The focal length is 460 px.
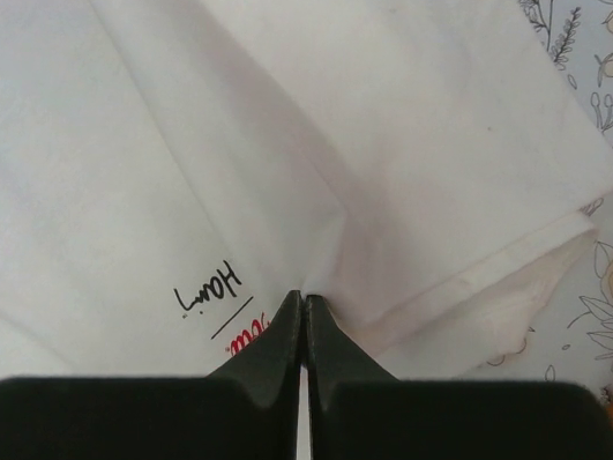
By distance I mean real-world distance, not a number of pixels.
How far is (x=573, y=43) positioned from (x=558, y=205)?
65mm

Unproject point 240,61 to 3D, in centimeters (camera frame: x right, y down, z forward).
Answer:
(-2.7, -6.9, 18.9)

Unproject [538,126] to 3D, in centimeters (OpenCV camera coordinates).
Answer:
(9.5, -4.2, 18.5)

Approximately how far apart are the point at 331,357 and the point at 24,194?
0.611 ft

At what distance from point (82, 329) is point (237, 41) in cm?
15.2

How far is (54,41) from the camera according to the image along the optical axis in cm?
19.8

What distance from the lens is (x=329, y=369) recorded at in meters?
0.08

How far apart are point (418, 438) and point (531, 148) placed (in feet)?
0.60

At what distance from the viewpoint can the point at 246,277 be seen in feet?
0.67

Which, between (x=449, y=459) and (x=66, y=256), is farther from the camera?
(x=66, y=256)

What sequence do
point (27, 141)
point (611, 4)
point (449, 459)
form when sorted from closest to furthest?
point (449, 459) → point (611, 4) → point (27, 141)

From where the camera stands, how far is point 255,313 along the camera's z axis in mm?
210

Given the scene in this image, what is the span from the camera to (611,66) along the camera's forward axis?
7.18 inches

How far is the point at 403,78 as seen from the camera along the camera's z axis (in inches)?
7.31

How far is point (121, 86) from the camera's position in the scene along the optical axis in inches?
7.83

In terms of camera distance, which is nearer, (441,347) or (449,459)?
(449,459)

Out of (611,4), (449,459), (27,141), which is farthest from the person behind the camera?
(27,141)

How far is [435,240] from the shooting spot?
0.630ft

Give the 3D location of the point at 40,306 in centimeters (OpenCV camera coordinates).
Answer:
(-12.9, 3.7, 21.7)

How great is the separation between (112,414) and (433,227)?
0.17 metres

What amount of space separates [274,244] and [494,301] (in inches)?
3.91

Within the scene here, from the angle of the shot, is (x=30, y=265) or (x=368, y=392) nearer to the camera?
(x=368, y=392)

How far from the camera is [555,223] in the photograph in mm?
187
